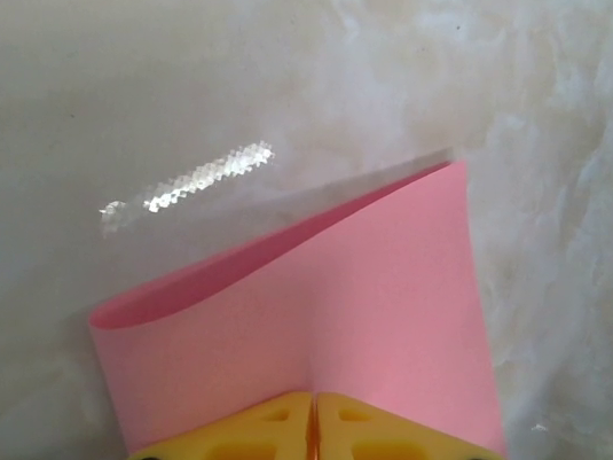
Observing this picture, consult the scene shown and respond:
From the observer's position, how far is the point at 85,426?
69mm

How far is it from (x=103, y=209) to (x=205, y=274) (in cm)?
2.0

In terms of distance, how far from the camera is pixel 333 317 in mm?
95

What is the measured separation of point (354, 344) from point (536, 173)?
83mm

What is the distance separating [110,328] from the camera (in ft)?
0.23

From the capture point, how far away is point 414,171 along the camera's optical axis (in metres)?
0.11

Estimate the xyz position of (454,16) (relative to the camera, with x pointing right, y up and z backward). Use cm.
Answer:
(3.7, 5.3, -11.4)

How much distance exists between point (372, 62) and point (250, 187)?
41 millimetres

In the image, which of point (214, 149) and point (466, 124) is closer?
point (214, 149)

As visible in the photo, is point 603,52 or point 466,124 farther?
point 603,52

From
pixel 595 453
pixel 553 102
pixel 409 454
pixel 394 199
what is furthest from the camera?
pixel 595 453

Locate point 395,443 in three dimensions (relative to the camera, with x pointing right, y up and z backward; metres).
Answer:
(0.014, -0.033, -0.069)

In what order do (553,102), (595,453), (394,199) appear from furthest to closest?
(595,453), (553,102), (394,199)

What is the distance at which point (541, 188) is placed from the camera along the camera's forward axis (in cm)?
13.9

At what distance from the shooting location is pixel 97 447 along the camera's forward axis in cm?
7.0

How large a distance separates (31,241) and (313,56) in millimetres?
60

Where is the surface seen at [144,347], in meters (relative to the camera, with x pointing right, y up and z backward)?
(-0.026, -0.019, -0.073)

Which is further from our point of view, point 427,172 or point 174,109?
point 427,172

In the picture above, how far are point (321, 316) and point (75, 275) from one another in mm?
47

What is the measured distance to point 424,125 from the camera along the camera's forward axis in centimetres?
10.9

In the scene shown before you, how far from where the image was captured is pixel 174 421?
75 millimetres

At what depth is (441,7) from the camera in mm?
111
